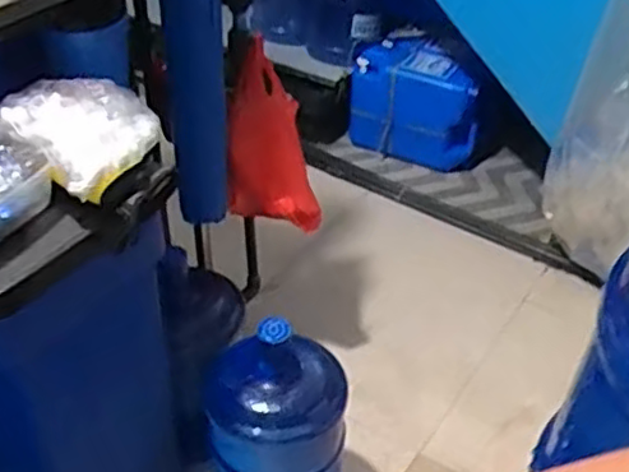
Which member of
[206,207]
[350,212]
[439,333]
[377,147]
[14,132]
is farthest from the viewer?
[377,147]

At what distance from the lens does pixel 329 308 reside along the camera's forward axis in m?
1.99

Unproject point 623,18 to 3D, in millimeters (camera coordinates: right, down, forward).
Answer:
(627, -442, 1609)

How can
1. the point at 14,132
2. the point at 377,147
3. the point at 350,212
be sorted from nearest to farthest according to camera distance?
1. the point at 14,132
2. the point at 350,212
3. the point at 377,147

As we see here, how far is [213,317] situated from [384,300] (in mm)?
673

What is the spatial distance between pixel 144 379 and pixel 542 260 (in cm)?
126.1

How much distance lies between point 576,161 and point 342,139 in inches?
32.36

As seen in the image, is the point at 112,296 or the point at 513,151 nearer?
the point at 112,296

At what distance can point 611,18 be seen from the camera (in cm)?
164.4

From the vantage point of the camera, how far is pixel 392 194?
226.9 centimetres

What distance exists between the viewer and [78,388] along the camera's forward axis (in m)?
1.12

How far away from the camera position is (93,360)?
1.09 m

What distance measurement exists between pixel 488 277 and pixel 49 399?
4.108ft

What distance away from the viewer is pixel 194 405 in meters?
1.41

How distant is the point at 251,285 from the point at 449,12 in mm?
1189

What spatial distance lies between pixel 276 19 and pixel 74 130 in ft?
4.51

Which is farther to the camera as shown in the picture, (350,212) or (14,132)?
(350,212)

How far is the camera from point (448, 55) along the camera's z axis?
2367 mm

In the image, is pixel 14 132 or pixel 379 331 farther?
pixel 379 331

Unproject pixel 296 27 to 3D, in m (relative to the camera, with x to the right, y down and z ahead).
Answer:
(-0.053, -0.621, 2.374)

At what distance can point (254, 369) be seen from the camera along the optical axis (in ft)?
4.40

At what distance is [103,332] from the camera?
41.78 inches

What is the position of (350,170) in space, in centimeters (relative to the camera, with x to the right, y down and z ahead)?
(10.5, -19.3, 233.5)
